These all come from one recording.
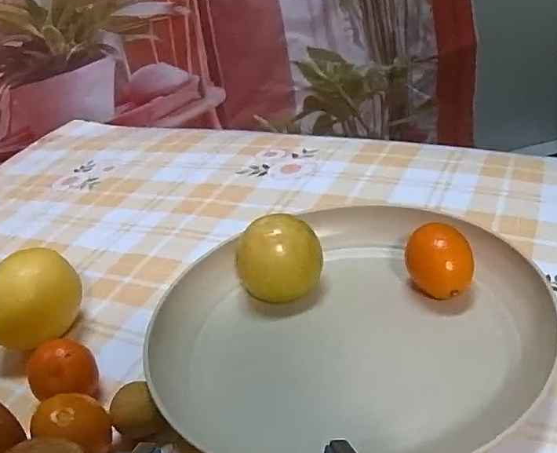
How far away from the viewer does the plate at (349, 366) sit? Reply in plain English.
The depth is 27.0 centimeters.
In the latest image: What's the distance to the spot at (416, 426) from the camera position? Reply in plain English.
It's about 23.3 centimeters away.
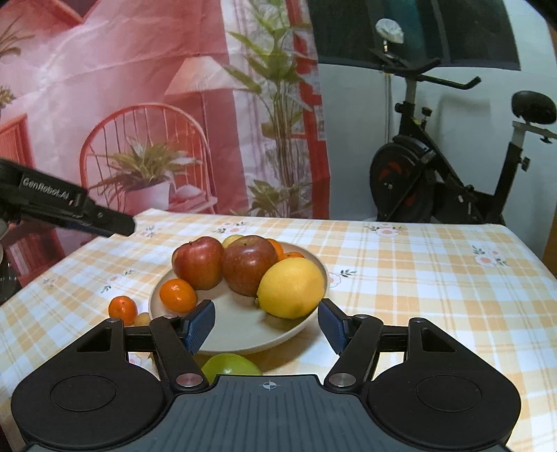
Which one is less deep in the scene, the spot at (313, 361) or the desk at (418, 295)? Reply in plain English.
That would be the spot at (313, 361).
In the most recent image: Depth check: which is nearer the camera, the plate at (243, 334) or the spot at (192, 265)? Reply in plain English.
The plate at (243, 334), by the look of it.
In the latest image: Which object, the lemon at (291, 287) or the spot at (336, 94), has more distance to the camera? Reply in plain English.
The spot at (336, 94) is deeper.
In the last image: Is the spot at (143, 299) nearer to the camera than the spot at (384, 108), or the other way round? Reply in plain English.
The spot at (143, 299), it seems.
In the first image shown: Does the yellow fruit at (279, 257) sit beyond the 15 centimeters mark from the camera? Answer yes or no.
Yes
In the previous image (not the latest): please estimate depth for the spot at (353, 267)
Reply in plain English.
That's 33.4 centimeters.
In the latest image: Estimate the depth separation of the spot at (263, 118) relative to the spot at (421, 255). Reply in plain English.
It's 51.8 centimeters farther away.
